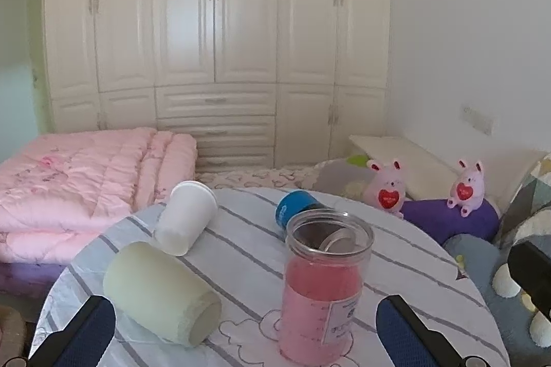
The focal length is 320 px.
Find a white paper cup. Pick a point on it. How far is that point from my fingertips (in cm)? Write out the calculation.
Where the fingertips would meet: at (242, 290), depth ≈ 13.1 cm
White paper cup: at (184, 225), depth ≈ 40.0 cm
Ahead = object depth - fingertip depth = 40.0 - 13.1 = 26.9 cm
Right of the fingertips ≈ -7.5 cm
Down from the fingertips ≈ -1.2 cm
Straight-line distance = √(ahead² + right² + down²) = √(26.9² + (-7.5)² + (-1.2)²) = 28.0 cm
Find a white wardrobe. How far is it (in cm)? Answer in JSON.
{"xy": [214, 13], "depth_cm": 171.2}
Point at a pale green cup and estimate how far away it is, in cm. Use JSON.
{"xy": [160, 293], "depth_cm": 27.1}
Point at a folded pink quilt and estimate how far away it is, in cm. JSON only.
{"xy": [70, 193], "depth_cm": 92.3}
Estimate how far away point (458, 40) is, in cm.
114.3
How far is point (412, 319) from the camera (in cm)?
8.7
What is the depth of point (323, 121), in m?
2.079
